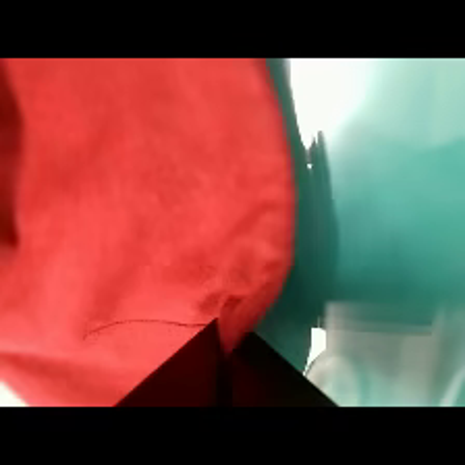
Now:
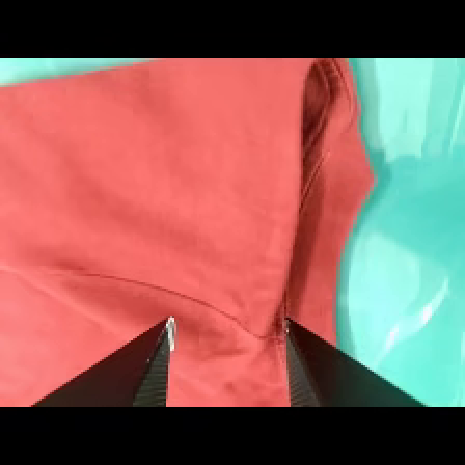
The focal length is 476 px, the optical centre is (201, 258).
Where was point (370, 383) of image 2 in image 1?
on the gripper
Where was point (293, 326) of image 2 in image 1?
on the gripper
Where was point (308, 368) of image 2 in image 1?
on the gripper
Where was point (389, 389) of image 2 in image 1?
on the gripper
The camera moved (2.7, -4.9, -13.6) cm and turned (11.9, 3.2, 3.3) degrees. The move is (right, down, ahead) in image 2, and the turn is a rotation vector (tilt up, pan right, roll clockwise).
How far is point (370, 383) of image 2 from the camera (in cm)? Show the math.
Match in image 1: it moves with the camera, so can't triangulate
Estimated depth ≈ 11.4 cm
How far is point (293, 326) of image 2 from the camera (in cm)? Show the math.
Match in image 1: it moves with the camera, so can't triangulate
Estimated depth ≈ 15.7 cm
